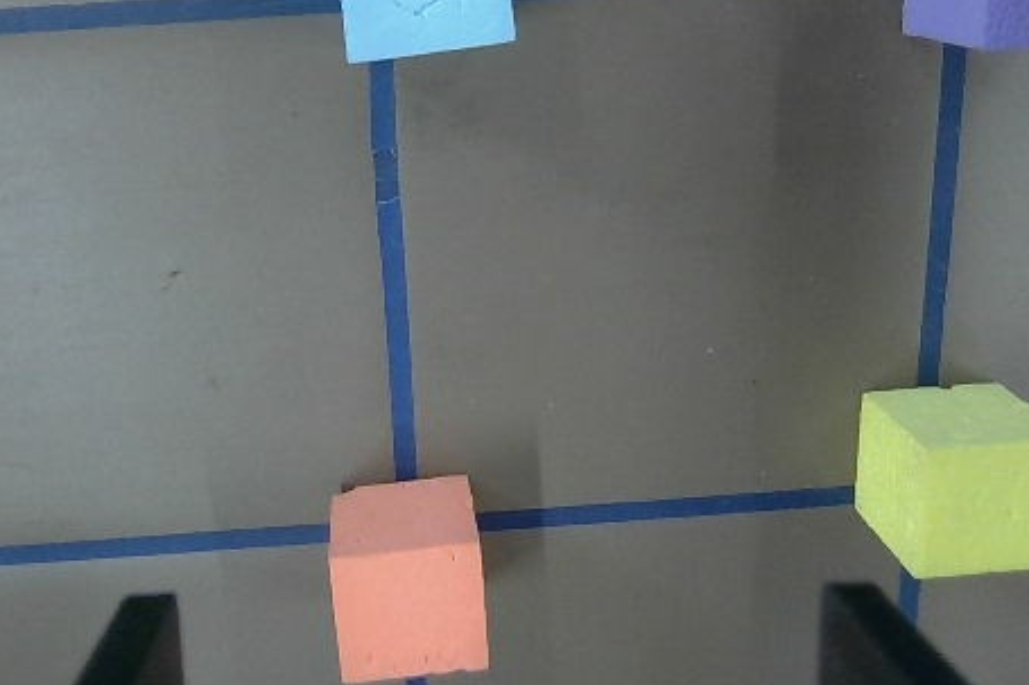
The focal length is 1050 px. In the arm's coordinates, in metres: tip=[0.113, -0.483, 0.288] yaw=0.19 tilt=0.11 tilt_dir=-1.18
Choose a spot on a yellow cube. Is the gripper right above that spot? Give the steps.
Yellow cube: at (962, 484)
Where the gripper would land: (431, 238)
Error right in the picture ≈ 0.209 m
Error up in the picture ≈ -0.095 m
Picture right, in the arm's axes = (cos(yaw), sin(yaw)) = (cos(0.19), sin(0.19)) = (0.982, 0.189)
Picture up, in the arm's axes = (-sin(yaw), cos(yaw)) = (-0.189, 0.982)
Move = error right × picture right + error up × picture up = 0.209 × (0.982, 0.189) + (-0.095) × (-0.189, 0.982) = (0.223, -0.054) m
Target = tip + move = (0.113, -0.483) + (0.223, -0.054) = (0.336, -0.537) m
Distance to move = √(0.223² + (-0.054)²) = 0.229 m
Lined up (within 0.02 m)? 0.229 ≥ 0.02, so no
